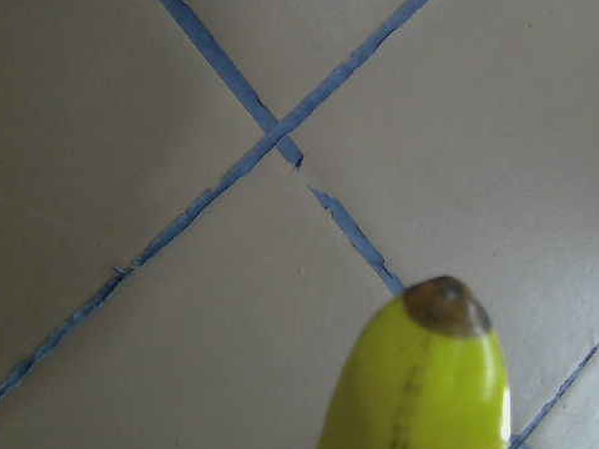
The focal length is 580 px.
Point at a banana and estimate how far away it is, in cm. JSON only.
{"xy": [421, 391], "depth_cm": 11.9}
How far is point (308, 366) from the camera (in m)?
0.384
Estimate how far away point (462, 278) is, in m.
0.431
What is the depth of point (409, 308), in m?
0.124
